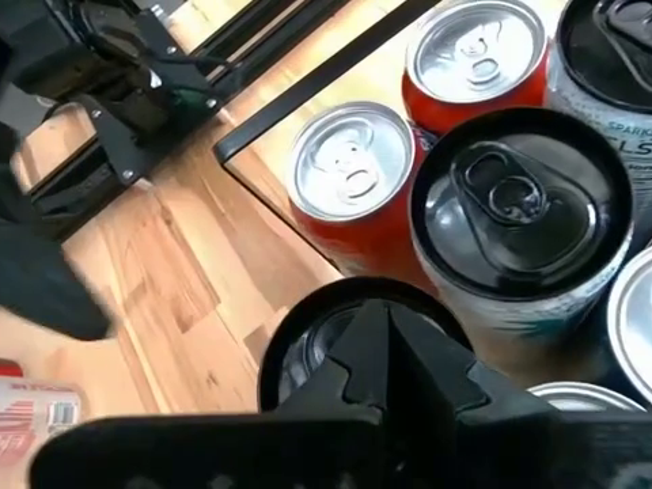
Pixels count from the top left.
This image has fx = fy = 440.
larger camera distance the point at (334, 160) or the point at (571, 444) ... the point at (334, 160)
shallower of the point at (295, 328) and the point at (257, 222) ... the point at (295, 328)
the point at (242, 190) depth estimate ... 40.6 cm
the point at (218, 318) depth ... 36.9 cm
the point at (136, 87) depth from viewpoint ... 39.6 cm
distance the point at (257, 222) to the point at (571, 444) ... 36.4 cm
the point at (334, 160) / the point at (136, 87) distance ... 29.6 cm
